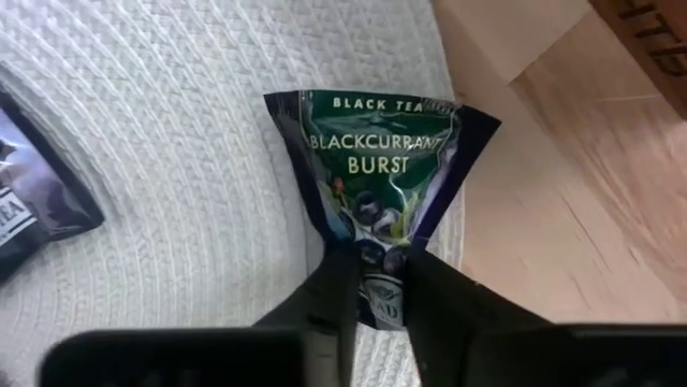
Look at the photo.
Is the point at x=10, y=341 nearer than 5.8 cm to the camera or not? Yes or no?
No.
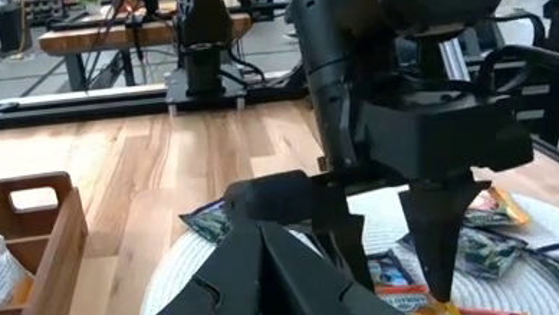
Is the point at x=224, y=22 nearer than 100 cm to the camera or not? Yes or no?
Yes.
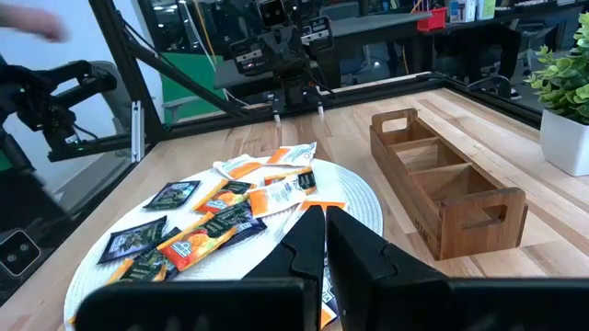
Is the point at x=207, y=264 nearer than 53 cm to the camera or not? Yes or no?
Yes.
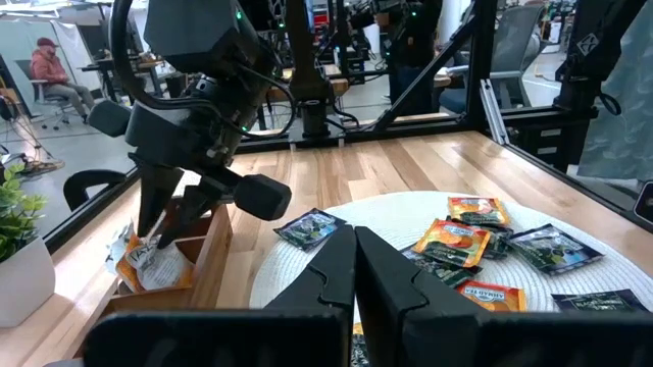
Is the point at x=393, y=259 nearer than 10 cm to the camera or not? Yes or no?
Yes.
